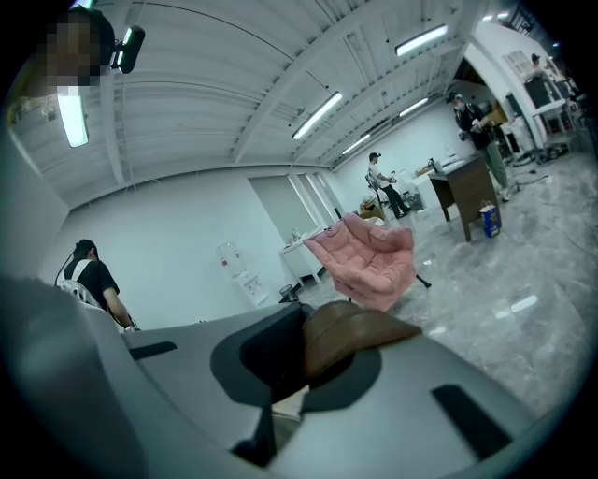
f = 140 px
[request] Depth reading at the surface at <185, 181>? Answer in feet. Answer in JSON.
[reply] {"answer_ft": 6.0}
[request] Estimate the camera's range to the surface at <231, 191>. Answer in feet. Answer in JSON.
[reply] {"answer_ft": 7.8}
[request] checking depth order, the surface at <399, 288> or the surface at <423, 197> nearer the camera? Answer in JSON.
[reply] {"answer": "surface at <399, 288>"}
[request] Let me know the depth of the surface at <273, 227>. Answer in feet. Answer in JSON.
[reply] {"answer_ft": 9.0}
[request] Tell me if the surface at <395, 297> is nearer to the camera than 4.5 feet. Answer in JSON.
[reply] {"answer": true}
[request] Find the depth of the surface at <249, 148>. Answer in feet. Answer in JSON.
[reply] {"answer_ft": 8.3}
